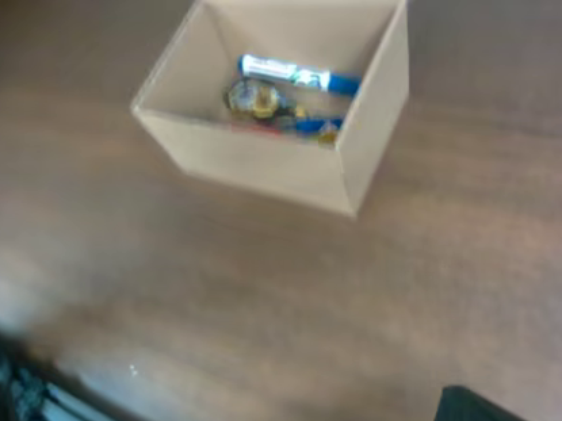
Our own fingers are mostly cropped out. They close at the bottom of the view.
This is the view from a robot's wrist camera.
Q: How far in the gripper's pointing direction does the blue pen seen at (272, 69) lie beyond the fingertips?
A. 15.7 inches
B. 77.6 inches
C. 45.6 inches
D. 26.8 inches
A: A. 15.7 inches
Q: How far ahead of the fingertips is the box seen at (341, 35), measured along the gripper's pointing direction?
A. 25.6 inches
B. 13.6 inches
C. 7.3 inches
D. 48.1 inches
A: B. 13.6 inches
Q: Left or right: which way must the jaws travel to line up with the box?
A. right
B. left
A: A. right
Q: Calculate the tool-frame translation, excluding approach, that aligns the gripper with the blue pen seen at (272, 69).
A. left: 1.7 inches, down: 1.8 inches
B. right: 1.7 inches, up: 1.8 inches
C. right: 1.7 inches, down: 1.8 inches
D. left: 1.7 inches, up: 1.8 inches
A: B. right: 1.7 inches, up: 1.8 inches
